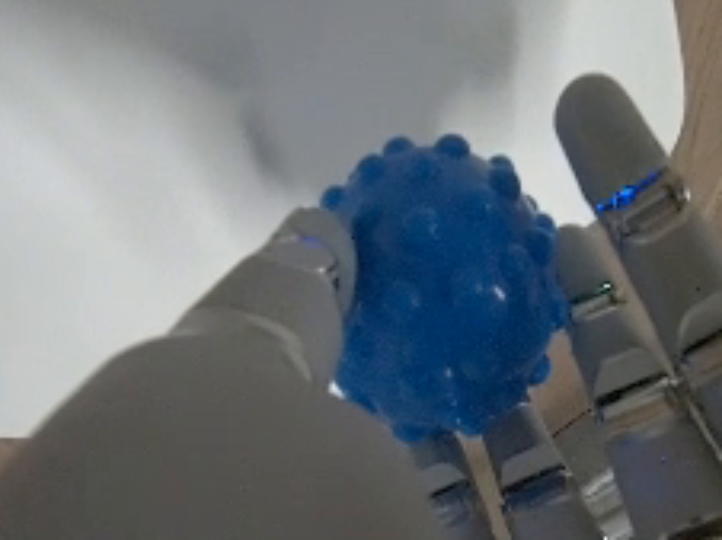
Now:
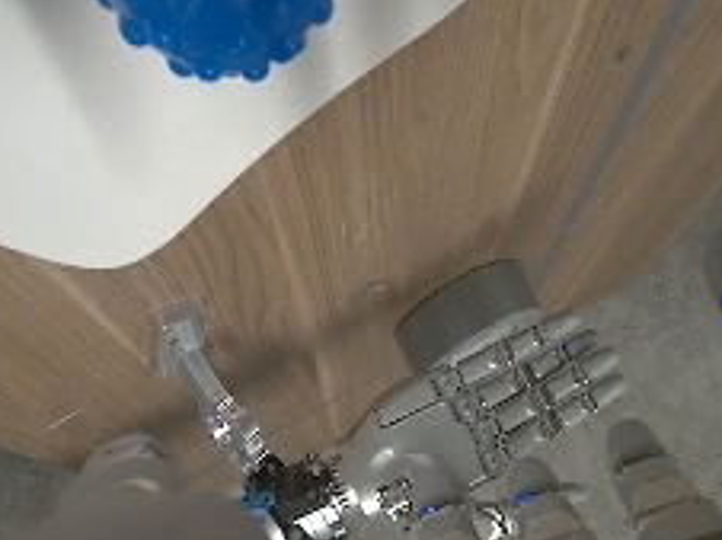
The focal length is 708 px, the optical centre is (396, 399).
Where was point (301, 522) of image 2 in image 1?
out of view
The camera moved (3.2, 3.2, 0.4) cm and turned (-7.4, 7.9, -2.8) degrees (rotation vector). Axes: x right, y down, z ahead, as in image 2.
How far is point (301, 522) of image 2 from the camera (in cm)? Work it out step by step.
In image 1: out of view, so can't triangulate
Depth by eye: about 52.1 cm
